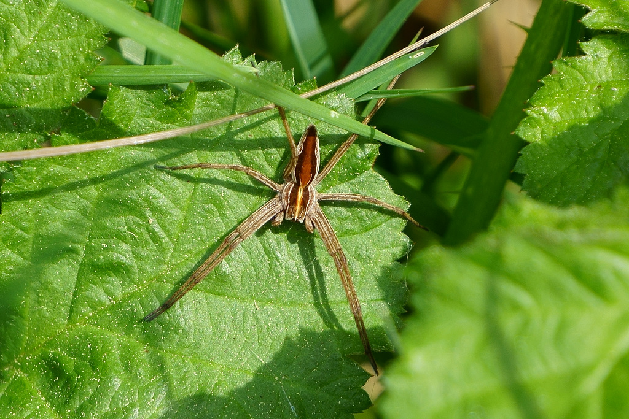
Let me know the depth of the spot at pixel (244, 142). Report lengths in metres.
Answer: 0.084 m
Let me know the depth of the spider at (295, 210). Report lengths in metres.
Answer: 0.085 m
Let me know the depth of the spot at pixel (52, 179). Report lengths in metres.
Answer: 0.079 m
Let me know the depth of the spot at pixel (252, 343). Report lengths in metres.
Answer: 0.080 m
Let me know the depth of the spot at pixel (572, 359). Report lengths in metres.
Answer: 0.053 m
